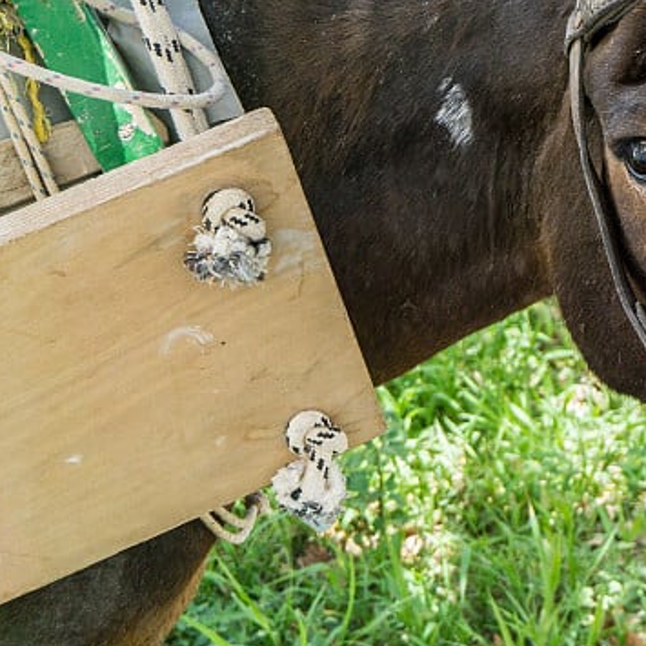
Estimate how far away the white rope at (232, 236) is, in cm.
172.0
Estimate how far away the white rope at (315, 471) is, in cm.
189.2
